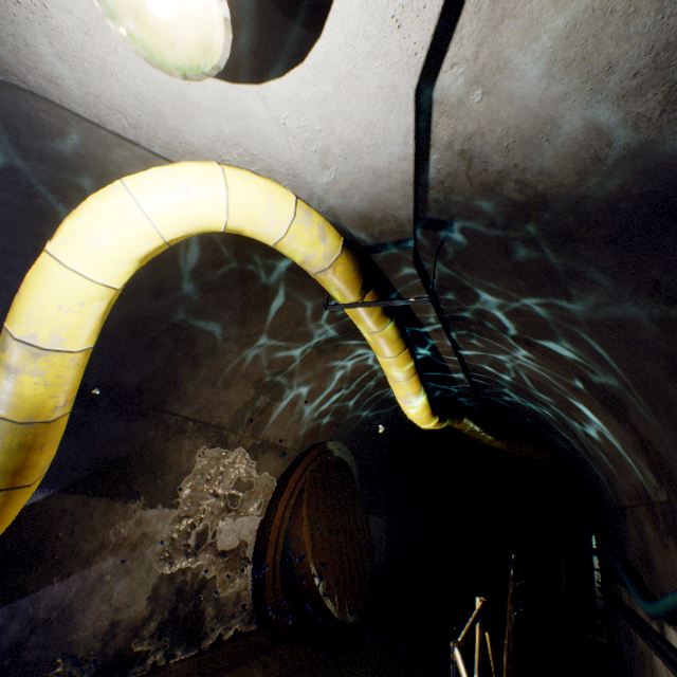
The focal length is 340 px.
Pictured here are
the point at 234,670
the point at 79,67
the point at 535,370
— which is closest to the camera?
the point at 79,67

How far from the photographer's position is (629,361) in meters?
2.17

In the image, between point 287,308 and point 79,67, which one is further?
point 287,308

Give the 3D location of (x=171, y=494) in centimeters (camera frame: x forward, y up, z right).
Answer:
(380, -175, -187)

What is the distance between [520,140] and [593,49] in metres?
0.44

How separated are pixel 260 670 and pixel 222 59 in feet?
21.0

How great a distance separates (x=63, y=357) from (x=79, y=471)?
186 centimetres

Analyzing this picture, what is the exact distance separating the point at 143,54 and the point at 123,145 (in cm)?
146

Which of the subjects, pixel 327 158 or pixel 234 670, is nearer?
pixel 327 158

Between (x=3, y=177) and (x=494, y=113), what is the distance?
348 centimetres

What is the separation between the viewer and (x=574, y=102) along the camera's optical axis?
1487 millimetres

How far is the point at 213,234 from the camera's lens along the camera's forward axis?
3.05 meters

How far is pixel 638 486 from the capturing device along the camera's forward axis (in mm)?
3127

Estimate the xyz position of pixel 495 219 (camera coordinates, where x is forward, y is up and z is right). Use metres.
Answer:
(2.27, 0.80, 1.05)

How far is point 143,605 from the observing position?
3521mm

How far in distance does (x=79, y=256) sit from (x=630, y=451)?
4.33 m

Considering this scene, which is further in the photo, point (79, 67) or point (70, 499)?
point (70, 499)

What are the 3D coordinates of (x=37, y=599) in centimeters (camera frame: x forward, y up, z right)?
(288, -222, -256)

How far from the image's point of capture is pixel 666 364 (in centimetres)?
188

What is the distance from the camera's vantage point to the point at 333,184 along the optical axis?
2.33 meters

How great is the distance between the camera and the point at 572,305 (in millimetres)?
2309

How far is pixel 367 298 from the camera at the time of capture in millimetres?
3102

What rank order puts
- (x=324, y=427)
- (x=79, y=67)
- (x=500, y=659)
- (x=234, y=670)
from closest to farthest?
(x=79, y=67)
(x=234, y=670)
(x=324, y=427)
(x=500, y=659)
